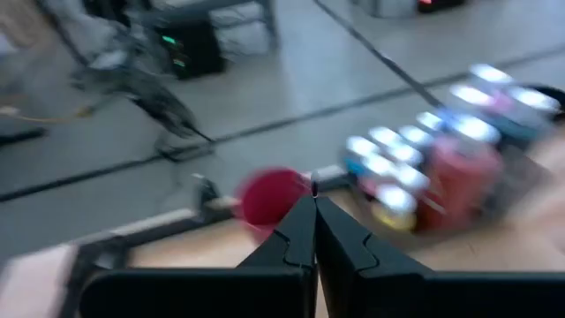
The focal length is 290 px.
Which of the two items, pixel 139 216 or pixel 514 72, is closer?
pixel 139 216

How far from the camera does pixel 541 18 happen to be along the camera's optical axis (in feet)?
8.108

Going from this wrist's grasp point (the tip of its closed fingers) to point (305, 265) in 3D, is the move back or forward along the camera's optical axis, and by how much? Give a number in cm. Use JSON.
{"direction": "back", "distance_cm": 5.1}

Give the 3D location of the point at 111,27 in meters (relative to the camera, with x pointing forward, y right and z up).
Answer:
(3.031, -1.850, 1.434)

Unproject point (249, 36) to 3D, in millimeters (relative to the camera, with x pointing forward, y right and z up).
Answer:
(2971, -364, 1303)

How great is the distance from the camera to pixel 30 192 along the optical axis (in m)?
1.764

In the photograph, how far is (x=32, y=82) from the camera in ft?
9.609

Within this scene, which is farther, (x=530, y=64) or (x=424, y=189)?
(x=530, y=64)

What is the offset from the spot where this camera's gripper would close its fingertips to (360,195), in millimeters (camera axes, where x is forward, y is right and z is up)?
(245, 84, -23)

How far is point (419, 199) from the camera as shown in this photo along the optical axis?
0.992 ft

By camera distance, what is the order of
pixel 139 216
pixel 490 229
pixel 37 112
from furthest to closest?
pixel 37 112
pixel 139 216
pixel 490 229

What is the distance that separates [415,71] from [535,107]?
7.066 feet

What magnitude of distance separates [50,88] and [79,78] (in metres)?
0.286

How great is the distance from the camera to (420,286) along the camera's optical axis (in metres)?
0.035

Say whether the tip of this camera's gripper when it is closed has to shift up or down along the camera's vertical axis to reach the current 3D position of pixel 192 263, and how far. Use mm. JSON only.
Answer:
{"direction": "down", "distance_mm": 117}

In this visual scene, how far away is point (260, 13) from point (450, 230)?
2.935 metres

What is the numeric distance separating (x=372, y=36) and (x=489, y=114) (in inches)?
107.74

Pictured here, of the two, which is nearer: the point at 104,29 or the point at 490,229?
the point at 490,229

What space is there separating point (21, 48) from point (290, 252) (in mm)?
5062

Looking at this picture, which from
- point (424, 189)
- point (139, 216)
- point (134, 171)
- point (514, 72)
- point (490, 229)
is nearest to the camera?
point (424, 189)

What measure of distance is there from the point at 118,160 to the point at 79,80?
61.28 inches

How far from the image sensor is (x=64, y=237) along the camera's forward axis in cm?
147.4

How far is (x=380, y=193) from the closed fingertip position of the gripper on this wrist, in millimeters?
212

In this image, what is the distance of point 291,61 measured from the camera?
8.383ft

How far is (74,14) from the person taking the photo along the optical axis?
2948 mm

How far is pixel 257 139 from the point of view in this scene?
1.851 metres

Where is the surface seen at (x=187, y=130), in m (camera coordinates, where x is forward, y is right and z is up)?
(1.667, -0.565, 0.183)
